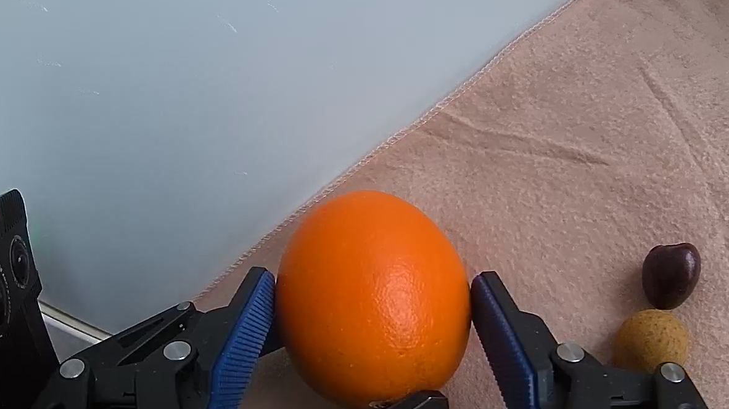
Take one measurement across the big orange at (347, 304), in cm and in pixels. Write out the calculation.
Physical size ≈ 6.0 cm
Opposite edges: (278, 326), (464, 269)
Size in the image = √((464 − 278)² + (326 − 269)²) = 195 px
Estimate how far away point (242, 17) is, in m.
0.128
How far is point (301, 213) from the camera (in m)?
0.193
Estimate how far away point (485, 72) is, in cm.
19.1
